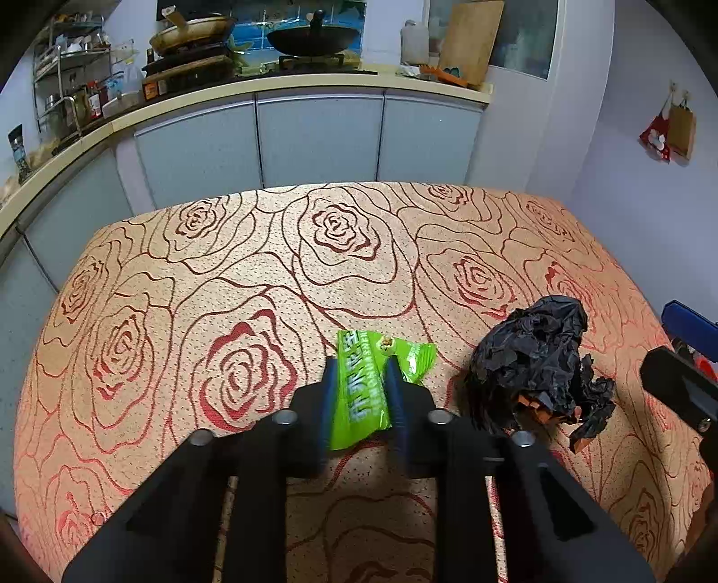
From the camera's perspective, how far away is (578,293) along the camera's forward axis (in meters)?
0.20

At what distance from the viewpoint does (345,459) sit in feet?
0.36

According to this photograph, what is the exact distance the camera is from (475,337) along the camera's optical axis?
160 millimetres

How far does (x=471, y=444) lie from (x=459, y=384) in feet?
0.25

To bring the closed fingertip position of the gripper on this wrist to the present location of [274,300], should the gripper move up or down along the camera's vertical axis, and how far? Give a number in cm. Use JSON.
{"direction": "up", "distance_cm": 3.3}

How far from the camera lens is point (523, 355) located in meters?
0.09

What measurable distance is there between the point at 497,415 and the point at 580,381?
39 millimetres

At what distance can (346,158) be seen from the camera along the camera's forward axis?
76.7cm

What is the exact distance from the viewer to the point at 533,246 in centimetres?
23.5

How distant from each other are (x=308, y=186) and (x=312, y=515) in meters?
0.28

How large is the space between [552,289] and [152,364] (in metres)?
0.30

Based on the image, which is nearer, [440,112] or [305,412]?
[305,412]

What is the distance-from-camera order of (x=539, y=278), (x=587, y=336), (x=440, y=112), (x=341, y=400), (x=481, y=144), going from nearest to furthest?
(x=341, y=400) < (x=587, y=336) < (x=539, y=278) < (x=440, y=112) < (x=481, y=144)

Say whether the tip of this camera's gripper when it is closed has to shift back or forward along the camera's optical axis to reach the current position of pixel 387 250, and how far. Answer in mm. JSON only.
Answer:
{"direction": "forward", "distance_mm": 78}

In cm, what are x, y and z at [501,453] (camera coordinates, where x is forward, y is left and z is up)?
(6.5, -4.3, -4.6)

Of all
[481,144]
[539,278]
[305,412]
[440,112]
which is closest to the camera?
[305,412]

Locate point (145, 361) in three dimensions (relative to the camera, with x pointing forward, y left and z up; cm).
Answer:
(13.0, 13.1, -3.9)

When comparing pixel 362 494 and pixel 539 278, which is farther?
pixel 539 278

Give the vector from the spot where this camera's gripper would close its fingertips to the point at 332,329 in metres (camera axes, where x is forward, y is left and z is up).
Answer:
(0.027, 0.015, 0.017)

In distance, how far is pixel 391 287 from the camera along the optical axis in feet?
0.60

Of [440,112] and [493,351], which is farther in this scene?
[440,112]

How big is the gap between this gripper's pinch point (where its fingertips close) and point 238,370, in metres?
0.06

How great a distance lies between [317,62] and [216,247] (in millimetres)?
946

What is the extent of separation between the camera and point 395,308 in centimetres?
17.0

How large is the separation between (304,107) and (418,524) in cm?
82.7

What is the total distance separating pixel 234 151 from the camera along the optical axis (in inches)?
25.10

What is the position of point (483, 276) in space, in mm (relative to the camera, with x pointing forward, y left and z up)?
(196, -95, 16)
